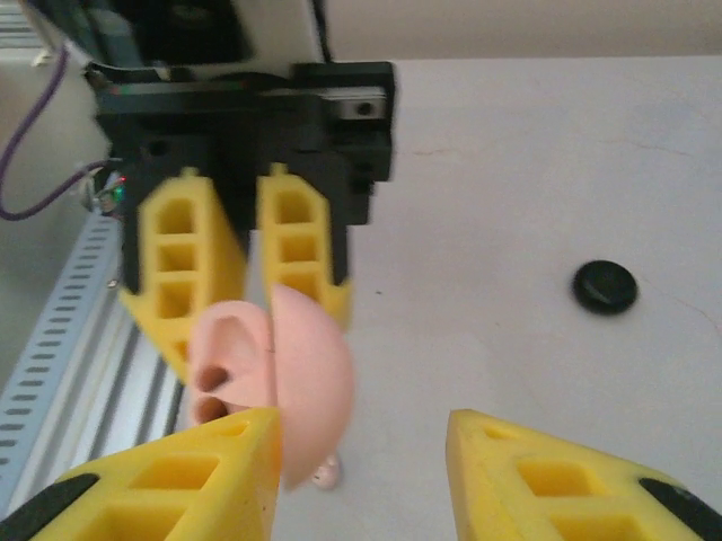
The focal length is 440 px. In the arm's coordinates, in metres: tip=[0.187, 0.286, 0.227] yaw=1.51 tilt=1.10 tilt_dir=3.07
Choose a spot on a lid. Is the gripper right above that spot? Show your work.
Lid: at (314, 383)
Where the gripper would land: (359, 538)
Gap right in the picture ≈ -0.011 m
Gap up in the picture ≈ 0.007 m
Picture right, in the arm's axes = (cos(yaw), sin(yaw)) = (cos(1.51), sin(1.51)) = (0.061, 0.998)
Picture up, in the arm's axes = (-sin(yaw), cos(yaw)) = (-0.998, 0.061)
Move = gap right × picture right + gap up × picture up = -0.011 × (0.061, 0.998) + 0.007 × (-0.998, 0.061) = (-0.008, -0.011) m
New position = tip + move = (0.187, 0.286) + (-0.008, -0.011) = (0.179, 0.275) m
Length of the move = √((-0.008)² + (-0.011)²) = 0.014 m
Lined up (within 0.02 m)? 0.014 < 0.02, so yes
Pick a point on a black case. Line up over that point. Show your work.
Black case: at (605, 286)
Where the gripper would land: (359, 538)
Gap right in the picture ≈ 0.194 m
Gap up in the picture ≈ 0.171 m
Picture right, in the arm's axes = (cos(yaw), sin(yaw)) = (cos(1.51), sin(1.51)) = (0.061, 0.998)
Picture up, in the arm's axes = (-sin(yaw), cos(yaw)) = (-0.998, 0.061)
Move = gap right × picture right + gap up × picture up = 0.194 × (0.061, 0.998) + 0.171 × (-0.998, 0.061) = (-0.159, 0.204) m
New position = tip + move = (0.187, 0.286) + (-0.159, 0.204) = (0.028, 0.490) m
Length of the move = √((-0.159)² + 0.204²) = 0.259 m
Lined up before the move (within 0.02 m)? 0.259 ≥ 0.02, so no
